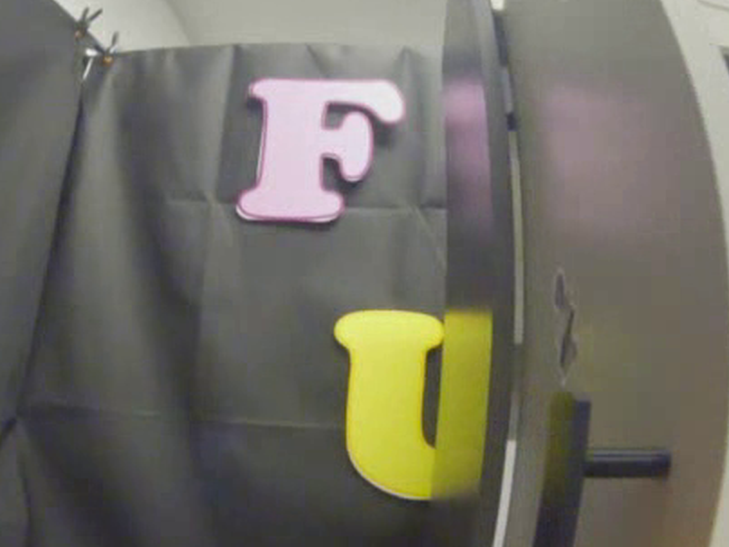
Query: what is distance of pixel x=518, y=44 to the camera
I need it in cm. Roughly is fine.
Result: About 42 cm from the camera.
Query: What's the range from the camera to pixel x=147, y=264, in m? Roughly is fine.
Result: About 0.98 m from the camera.
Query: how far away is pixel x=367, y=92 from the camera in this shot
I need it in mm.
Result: 1123 mm from the camera.
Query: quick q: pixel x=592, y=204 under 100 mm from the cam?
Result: no
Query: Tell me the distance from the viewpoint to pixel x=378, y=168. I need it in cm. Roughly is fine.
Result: Close to 107 cm.
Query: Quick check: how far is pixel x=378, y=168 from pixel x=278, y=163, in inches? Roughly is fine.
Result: 7 in or so.
